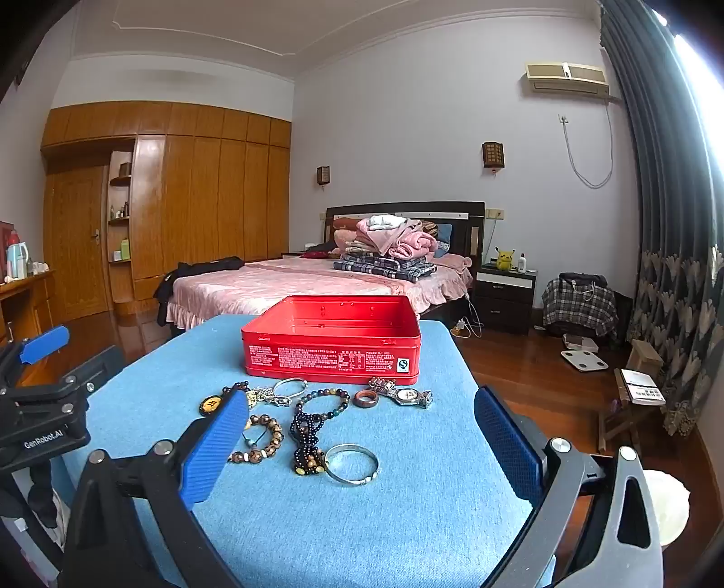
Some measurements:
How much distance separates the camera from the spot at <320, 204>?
Somewhere near 3466 millimetres.
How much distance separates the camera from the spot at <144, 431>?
Somewhere near 219 millimetres.
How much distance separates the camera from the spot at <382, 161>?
Somewhere near 2769 millimetres.
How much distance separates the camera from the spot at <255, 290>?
Somewhere near 1156 millimetres.
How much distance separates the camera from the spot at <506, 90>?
Somewhere near 1739 millimetres.
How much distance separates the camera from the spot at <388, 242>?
Somewhere near 1528 millimetres.
